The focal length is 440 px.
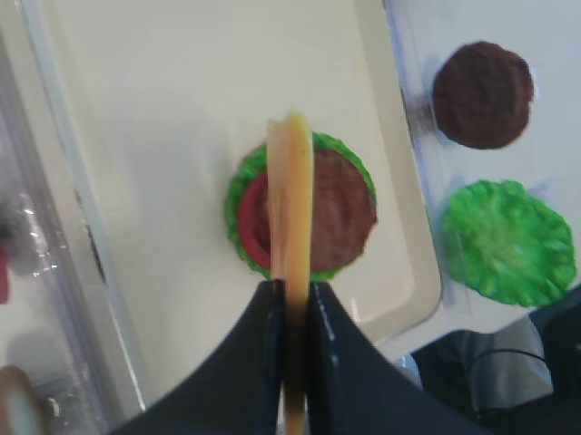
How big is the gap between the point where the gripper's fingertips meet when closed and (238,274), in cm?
20.7

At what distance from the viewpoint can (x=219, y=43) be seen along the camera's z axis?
31.4 centimetres

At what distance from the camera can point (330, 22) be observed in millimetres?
347

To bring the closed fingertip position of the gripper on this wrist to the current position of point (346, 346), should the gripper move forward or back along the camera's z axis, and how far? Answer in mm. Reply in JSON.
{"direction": "back", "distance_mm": 37}

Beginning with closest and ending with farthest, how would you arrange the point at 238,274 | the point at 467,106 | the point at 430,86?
1. the point at 238,274
2. the point at 467,106
3. the point at 430,86

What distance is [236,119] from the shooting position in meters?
0.319

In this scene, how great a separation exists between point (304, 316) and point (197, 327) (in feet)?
0.751

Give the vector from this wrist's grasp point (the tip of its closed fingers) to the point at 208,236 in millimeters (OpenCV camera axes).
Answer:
(-60, 0, 192)

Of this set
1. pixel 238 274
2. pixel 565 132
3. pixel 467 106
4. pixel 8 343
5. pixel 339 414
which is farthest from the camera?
pixel 565 132

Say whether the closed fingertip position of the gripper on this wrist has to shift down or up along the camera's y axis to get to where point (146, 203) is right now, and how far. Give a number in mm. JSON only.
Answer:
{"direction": "up", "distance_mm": 24}

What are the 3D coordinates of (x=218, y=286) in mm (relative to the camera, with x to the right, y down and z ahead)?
(-52, 64, 317)

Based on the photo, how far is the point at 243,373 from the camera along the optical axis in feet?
0.245

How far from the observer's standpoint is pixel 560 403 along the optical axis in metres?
0.498

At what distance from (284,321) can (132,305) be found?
8.67 inches

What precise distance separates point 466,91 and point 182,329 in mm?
281

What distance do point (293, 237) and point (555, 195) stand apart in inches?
18.28

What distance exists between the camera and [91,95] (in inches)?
11.15

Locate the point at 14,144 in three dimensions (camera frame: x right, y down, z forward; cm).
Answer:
(-16.4, -3.1, 26.6)

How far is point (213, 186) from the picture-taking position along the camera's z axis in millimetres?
314

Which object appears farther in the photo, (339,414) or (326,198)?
(326,198)

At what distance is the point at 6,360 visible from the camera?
0.267 metres

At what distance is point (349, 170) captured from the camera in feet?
1.037

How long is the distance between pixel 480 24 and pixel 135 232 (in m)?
0.351

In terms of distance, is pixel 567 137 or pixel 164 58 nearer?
pixel 164 58

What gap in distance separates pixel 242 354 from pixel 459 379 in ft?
2.409

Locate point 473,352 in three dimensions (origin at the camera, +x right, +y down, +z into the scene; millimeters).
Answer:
(283, 242, 699)

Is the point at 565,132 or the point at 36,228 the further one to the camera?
the point at 565,132
